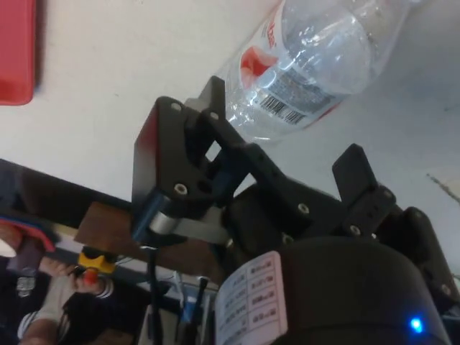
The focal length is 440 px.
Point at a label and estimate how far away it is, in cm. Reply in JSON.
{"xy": [284, 93], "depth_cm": 25.6}
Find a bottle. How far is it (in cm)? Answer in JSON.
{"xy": [317, 52], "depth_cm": 22.9}
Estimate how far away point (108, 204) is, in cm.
87.0
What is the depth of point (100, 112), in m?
0.443
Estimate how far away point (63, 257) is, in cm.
146.6
